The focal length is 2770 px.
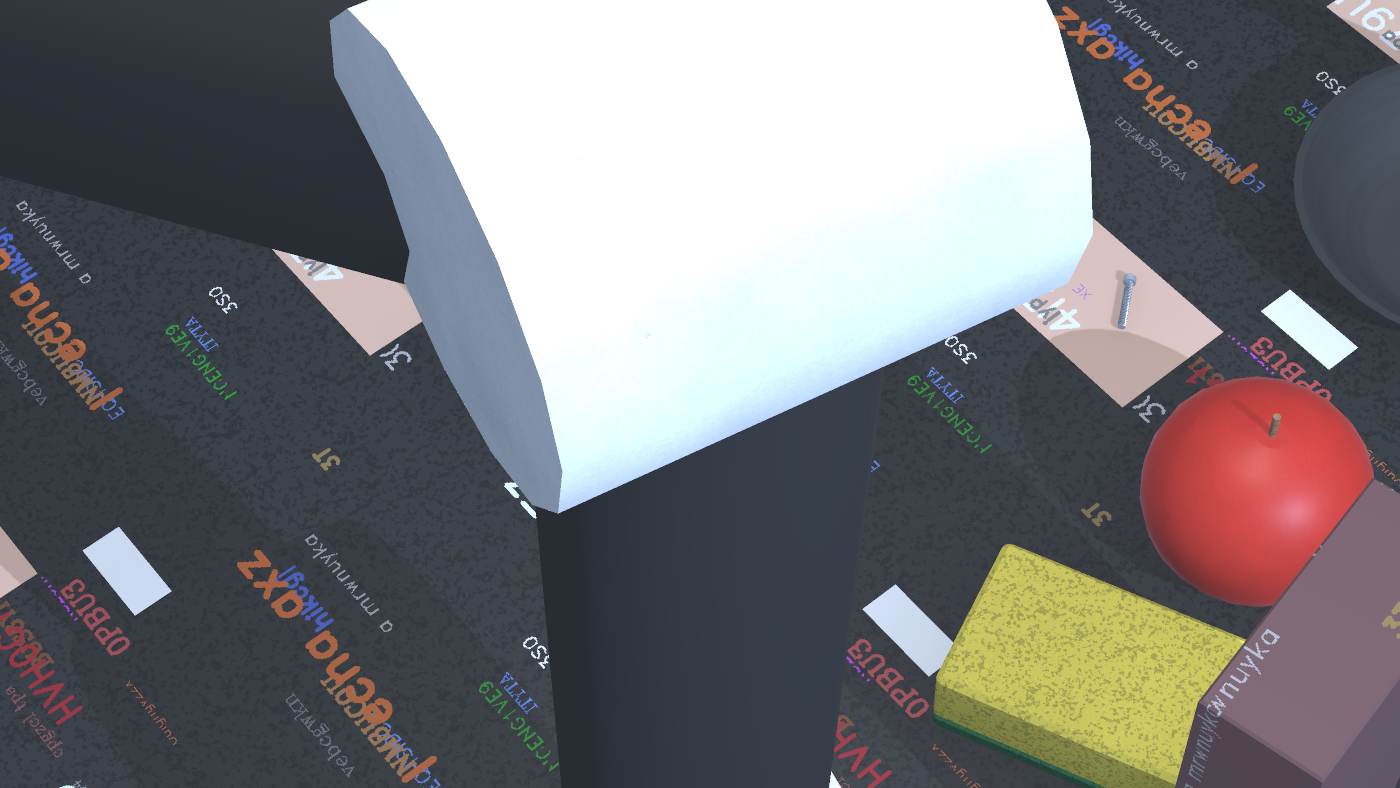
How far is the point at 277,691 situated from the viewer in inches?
36.12

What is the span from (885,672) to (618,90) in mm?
559

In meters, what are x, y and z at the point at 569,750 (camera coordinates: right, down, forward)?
(-0.028, 0.075, 0.586)

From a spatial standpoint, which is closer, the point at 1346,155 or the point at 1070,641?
the point at 1070,641

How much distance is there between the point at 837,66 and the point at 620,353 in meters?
0.05

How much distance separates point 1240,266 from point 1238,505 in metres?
0.15

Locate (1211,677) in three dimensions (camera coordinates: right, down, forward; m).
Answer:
(0.162, 0.090, 0.876)

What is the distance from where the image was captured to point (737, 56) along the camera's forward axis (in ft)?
1.25

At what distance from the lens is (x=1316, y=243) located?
968 mm

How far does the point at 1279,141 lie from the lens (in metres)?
1.03

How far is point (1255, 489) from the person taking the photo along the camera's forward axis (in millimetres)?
874

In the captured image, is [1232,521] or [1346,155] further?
[1346,155]

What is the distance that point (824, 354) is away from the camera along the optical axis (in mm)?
400

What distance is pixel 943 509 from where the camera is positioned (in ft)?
3.12

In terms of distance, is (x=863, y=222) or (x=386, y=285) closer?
(x=863, y=222)

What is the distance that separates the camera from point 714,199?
0.38 metres

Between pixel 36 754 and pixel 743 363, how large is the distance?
574mm
